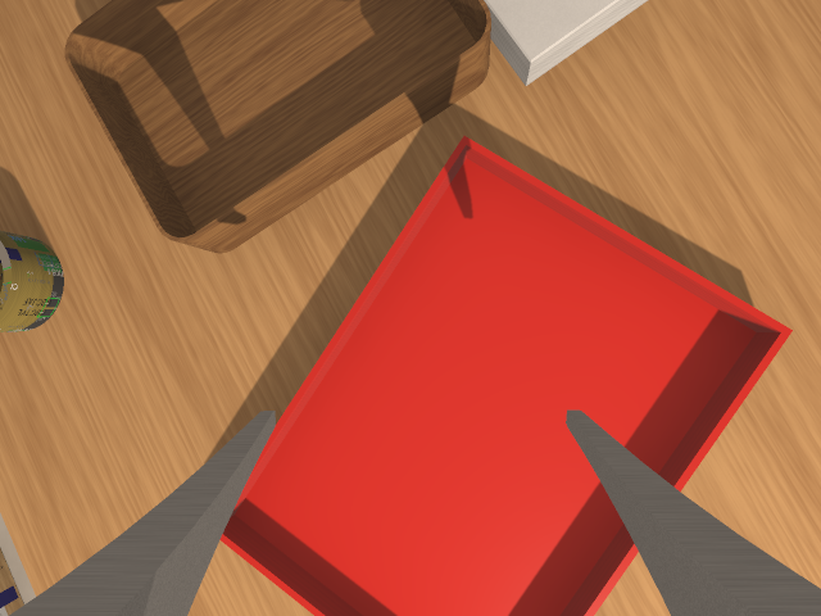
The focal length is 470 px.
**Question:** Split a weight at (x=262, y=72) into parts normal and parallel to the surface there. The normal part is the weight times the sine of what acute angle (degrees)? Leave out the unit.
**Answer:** 90

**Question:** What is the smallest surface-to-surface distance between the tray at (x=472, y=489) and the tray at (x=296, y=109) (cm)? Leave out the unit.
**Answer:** 2.3

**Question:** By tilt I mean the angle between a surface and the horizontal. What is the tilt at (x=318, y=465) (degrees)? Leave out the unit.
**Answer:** 0

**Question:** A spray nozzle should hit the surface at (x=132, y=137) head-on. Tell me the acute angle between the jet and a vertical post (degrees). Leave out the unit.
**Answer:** 90

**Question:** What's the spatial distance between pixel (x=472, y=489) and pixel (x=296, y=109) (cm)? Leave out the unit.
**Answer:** 19.7

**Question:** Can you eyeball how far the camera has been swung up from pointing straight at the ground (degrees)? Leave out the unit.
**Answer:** 8

